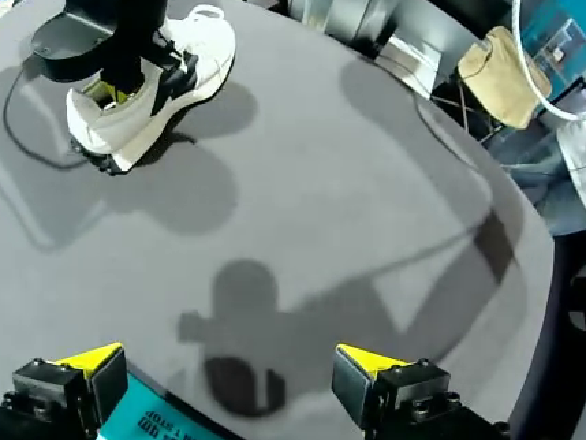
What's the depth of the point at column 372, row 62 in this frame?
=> I'd estimate 47.2 centimeters.
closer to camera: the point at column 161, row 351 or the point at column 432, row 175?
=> That would be the point at column 161, row 351.
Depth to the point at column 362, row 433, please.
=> 27.9 centimeters, roughly.
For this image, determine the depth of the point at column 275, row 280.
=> Maybe 31.5 centimeters.
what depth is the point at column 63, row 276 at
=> Estimated at 25.7 centimeters.
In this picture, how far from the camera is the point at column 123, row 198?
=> Looks like 30.4 centimeters.
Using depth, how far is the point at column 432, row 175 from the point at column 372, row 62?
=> Roughly 23.8 centimeters.
